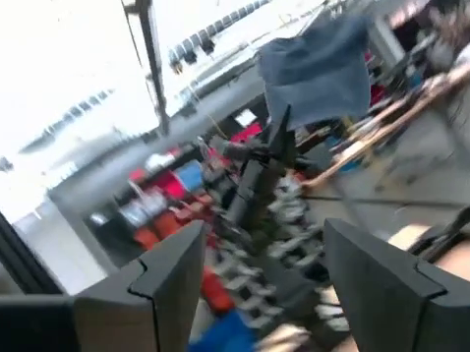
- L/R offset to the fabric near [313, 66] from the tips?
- About 3.9 in to the right.
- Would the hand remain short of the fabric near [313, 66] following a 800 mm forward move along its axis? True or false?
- False.
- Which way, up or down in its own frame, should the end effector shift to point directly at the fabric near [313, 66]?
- The gripper should go up.
